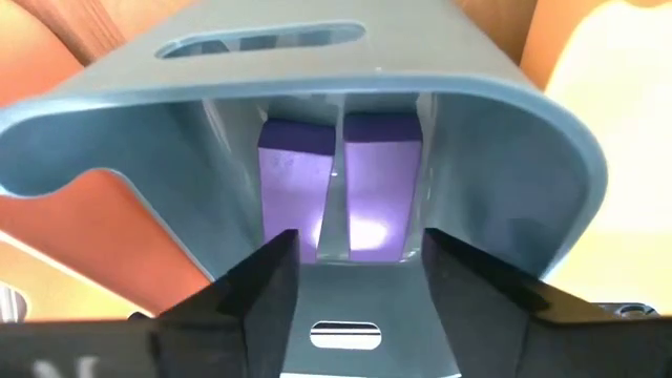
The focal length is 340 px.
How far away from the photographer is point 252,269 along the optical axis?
2.92 inches

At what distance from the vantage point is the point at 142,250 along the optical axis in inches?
4.10

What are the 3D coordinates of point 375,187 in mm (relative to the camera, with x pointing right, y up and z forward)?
(14, 0, 117)

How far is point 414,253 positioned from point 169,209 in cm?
11.5

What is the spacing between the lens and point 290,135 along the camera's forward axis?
113 mm

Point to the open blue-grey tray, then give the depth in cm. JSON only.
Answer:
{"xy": [504, 158], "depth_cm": 7.7}

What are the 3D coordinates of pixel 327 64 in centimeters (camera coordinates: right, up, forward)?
(-0.1, 1.6, 4.3)

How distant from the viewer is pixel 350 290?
0.176 m

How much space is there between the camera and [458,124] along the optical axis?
0.103 meters

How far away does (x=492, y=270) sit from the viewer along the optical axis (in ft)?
0.248

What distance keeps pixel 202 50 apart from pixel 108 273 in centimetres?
6.6

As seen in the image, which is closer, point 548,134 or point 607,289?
point 548,134

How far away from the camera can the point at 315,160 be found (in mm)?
112

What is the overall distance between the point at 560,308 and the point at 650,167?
9.8 centimetres

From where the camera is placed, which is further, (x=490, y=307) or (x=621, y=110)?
(x=621, y=110)

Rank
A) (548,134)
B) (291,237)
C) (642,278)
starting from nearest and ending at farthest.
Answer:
(548,134) < (291,237) < (642,278)

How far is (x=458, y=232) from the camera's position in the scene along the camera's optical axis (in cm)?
12.1

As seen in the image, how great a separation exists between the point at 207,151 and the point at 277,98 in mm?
33
